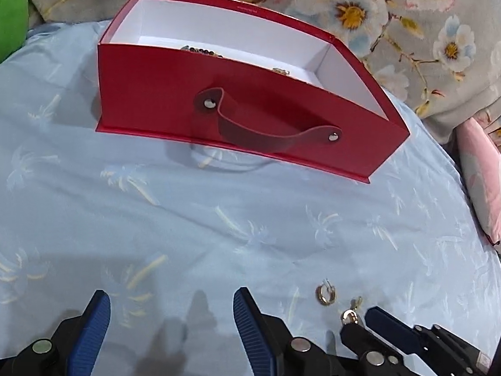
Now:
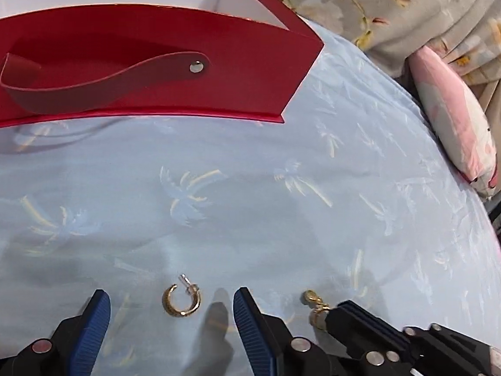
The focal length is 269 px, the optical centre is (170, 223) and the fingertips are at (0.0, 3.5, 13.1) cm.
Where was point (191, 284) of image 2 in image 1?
[330, 286]
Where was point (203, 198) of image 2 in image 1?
[331, 231]
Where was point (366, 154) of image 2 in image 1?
[418, 214]
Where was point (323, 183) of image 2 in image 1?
[393, 233]
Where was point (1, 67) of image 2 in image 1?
[215, 98]
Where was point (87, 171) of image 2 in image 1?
[259, 197]
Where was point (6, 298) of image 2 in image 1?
[217, 283]
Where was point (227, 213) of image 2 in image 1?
[344, 244]
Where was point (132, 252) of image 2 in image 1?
[299, 261]
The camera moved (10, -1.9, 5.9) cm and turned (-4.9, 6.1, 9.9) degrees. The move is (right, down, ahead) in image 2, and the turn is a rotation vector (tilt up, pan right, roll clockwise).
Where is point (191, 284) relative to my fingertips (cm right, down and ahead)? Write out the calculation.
Same point in image 1: (330, 286)
Lens distortion: too large to triangulate
Depth ≈ 13.6 cm
Right of the camera = (x - centre x) · depth / focal length = (191 - 170) · 13.6 / 269 = 1.1 cm
Down from the camera = (y - centre y) · depth / focal length = (284 - 223) · 13.6 / 269 = 3.1 cm
From the fingertips = (right, down, depth) - fingertips = (1.1, 3.1, 13.6) - (0.0, 3.5, 13.1) = (1.1, -0.4, 0.5) cm
Would the fingertips close on that exact spot? maybe
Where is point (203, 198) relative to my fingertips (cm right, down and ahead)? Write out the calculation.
Same point in image 1: (331, 231)
Lens distortion: too large to triangulate
Depth ≈ 16.6 cm
Right of the camera = (x - centre x) · depth / focal length = (203 - 170) · 16.6 / 269 = 2.0 cm
Down from the camera = (y - centre y) · depth / focal length = (198 - 223) · 16.6 / 269 = -1.5 cm
From the fingertips = (right, down, depth) - fingertips = (2.0, -1.5, 16.6) - (0.0, 3.5, 13.1) = (2.0, -5.0, 3.5) cm
Would the fingertips close on that exact spot? no
